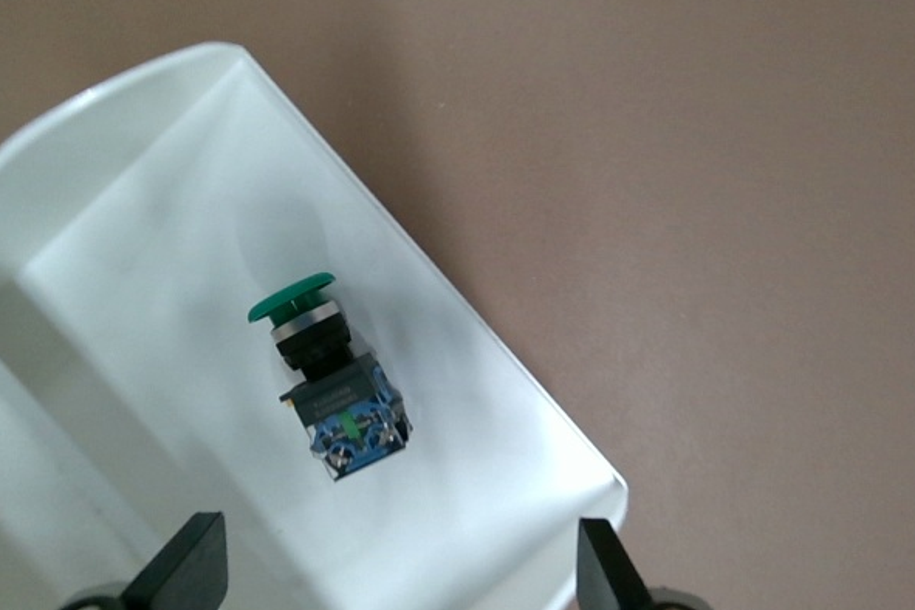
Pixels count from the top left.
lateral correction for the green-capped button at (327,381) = left
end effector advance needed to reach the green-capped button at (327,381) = 76 mm
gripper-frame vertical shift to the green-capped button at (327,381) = up 24 mm
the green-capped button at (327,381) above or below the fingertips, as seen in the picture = above
